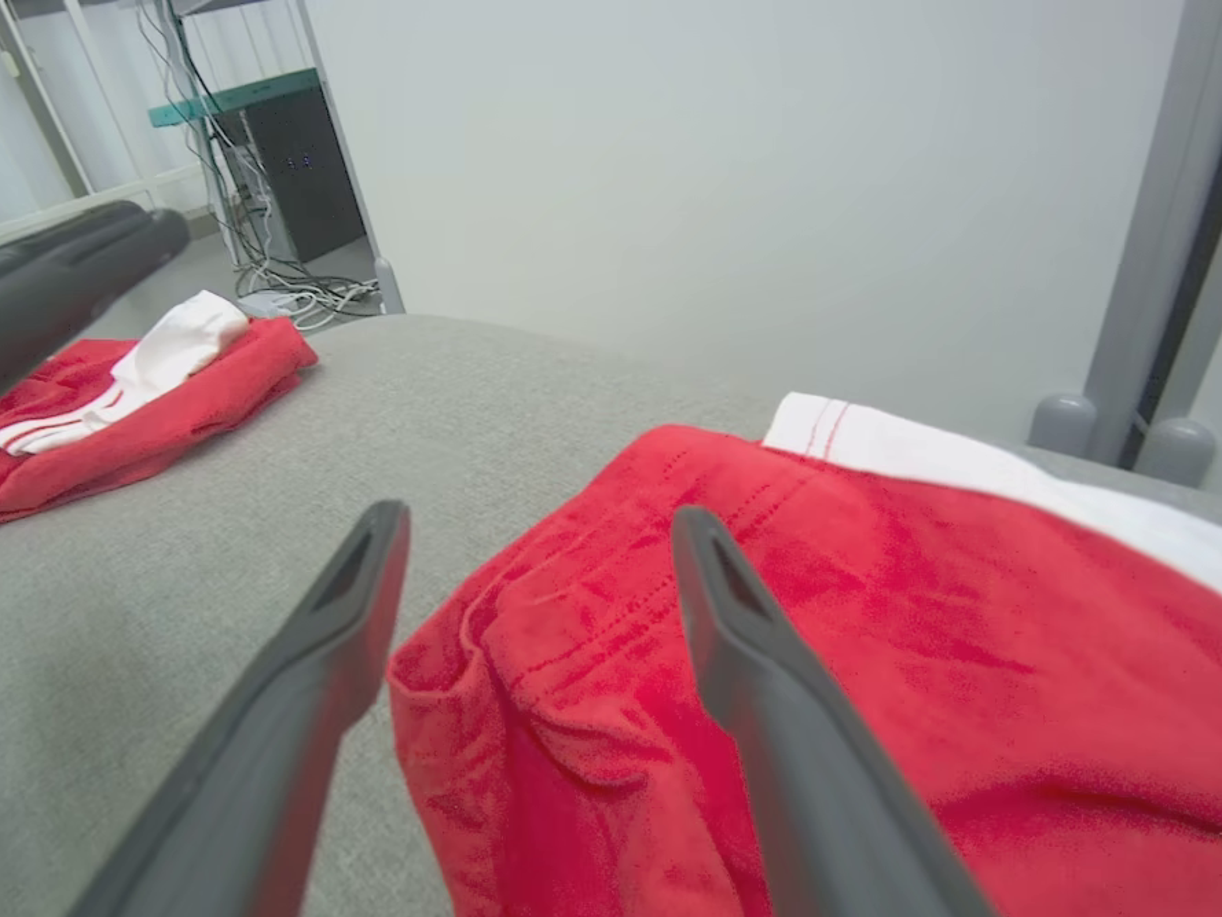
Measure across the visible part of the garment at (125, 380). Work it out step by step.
Real size: about 14.1 cm
Opposite edges: (20, 454), (234, 305)
Size in pixels = sqrt((234 - 20)^2 + (454 - 305)^2) = 261 px
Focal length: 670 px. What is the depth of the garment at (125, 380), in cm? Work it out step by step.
Distance = focal length * real size / size in pixels = 670 * 14.1 / 261 = 36.2 cm
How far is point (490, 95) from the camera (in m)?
0.75
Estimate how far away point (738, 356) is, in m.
0.69
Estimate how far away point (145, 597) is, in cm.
26.8
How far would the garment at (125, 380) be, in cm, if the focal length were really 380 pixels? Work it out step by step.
Distance = focal length * real size / size in pixels = 380 * 14.1 / 261 = 20.5 cm
